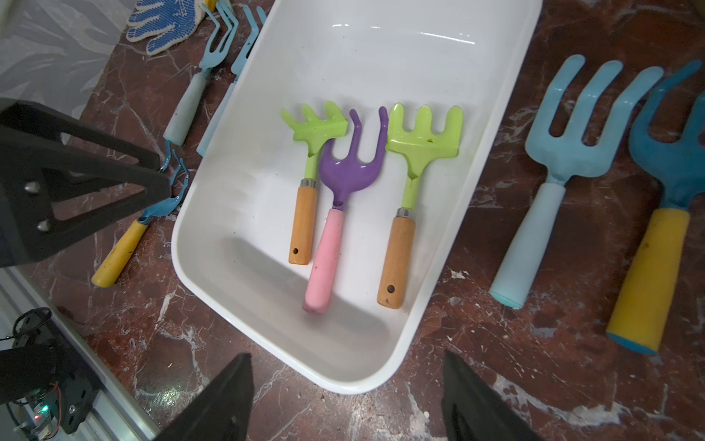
### teleop check: sideways distance from claw to the yellow handle @ x=108, y=271 in metres? Digits only. Count right as positive.
-0.333

### Estimate how much forward motion is left before the fingertips come level with the yellow handle @ x=108, y=271. Use metres. Digits only.
0.216

